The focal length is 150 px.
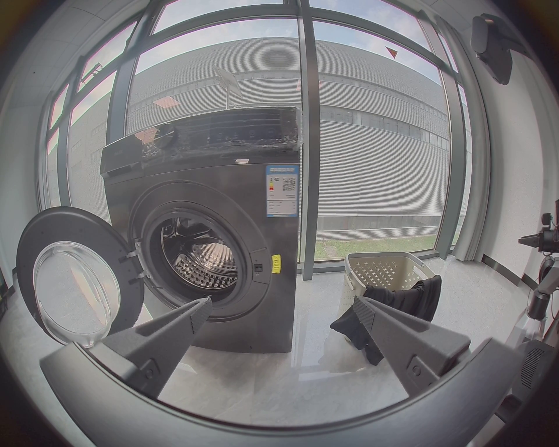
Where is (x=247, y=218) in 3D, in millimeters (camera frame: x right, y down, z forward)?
(-70, -11, 335)

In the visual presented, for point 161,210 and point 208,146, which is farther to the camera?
point 161,210

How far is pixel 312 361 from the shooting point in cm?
48.6

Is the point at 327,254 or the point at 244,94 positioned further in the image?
the point at 327,254

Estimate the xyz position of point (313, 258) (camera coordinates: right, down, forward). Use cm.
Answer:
(22.6, 22.9, 97.2)

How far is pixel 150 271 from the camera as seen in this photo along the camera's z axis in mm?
391

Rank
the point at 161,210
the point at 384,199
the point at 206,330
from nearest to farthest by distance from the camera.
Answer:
the point at 161,210 < the point at 206,330 < the point at 384,199

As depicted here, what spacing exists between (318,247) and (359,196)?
477 millimetres

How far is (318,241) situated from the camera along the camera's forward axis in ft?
3.581

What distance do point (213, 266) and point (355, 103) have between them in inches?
50.43

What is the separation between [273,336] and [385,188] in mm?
1176

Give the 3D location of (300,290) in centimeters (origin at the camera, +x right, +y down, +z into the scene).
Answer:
(14.1, 43.6, 92.7)

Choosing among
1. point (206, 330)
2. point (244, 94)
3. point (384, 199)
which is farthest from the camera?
point (384, 199)

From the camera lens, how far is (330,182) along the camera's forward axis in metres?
0.962

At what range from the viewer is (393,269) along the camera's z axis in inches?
25.88

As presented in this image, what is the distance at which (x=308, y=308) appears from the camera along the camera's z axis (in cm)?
78.6

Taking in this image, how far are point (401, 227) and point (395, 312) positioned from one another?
55.78 inches

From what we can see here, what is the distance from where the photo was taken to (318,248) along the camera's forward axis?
3.635 feet

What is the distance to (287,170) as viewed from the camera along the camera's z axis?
304mm

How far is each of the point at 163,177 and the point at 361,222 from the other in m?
1.176

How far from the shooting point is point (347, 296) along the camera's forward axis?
0.583m

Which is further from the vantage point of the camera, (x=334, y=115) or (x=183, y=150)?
(x=334, y=115)

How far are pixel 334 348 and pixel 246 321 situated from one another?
437 millimetres
